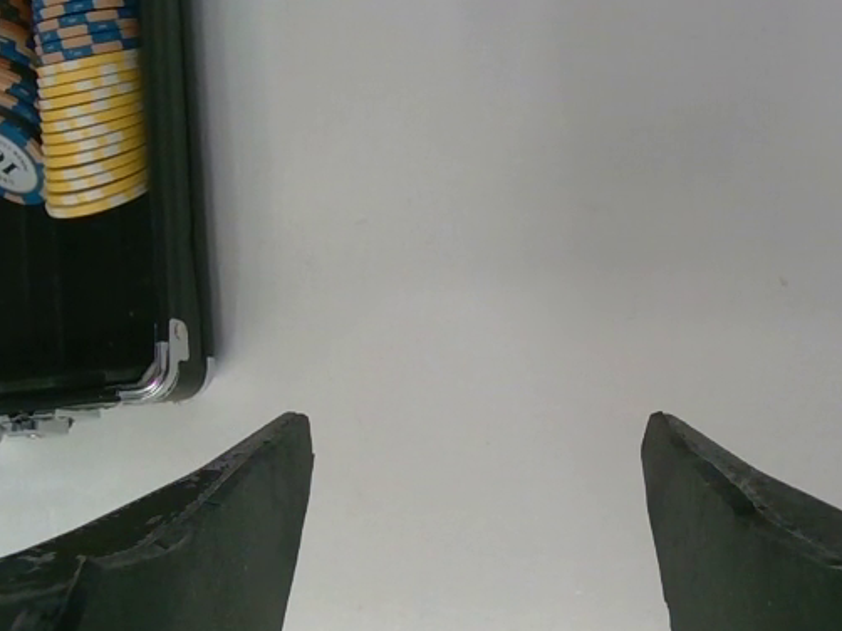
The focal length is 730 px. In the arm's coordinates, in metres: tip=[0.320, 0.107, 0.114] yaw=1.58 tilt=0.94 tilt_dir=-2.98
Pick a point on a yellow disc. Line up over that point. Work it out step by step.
Yellow disc: at (62, 210)
Going straight down, the gripper lands at: (543, 403)
Gap right in the image ≈ -0.165 m
Gap up in the image ≈ 0.068 m
Image right, in the arm's axes = (cos(yaw), sin(yaw)) = (cos(1.58), sin(1.58)) = (-0.009, 1.000)
Image up, in the arm's axes = (-sin(yaw), cos(yaw)) = (-1.000, -0.009)
Move = gap right × image right + gap up × image up = -0.165 × (-0.009, 1.000) + 0.068 × (-1.000, -0.009) = (-0.067, -0.166) m
Goal = tip + move = (0.320, 0.107) + (-0.067, -0.166) = (0.253, -0.059) m
Distance to move = √((-0.067)² + (-0.166)²) = 0.179 m
Lined up before moving (within 0.02 m)? 0.179 ≥ 0.02, so no
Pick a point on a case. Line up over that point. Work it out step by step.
Case: at (81, 292)
Going straight down, the gripper lands at: (543, 403)
Gap right in the image ≈ -0.171 m
Gap up in the image ≈ 0.041 m
Image right, in the arm's axes = (cos(yaw), sin(yaw)) = (cos(1.58), sin(1.58)) = (-0.009, 1.000)
Image up, in the arm's axes = (-sin(yaw), cos(yaw)) = (-1.000, -0.009)
Move = gap right × image right + gap up × image up = -0.171 × (-0.009, 1.000) + 0.041 × (-1.000, -0.009) = (-0.039, -0.171) m
Goal = tip + move = (0.320, 0.107) + (-0.039, -0.171) = (0.281, -0.064) m
Distance to move = √((-0.039)² + (-0.171)²) = 0.175 m
Lined up before moving (within 0.02 m)? 0.175 ≥ 0.02, so no
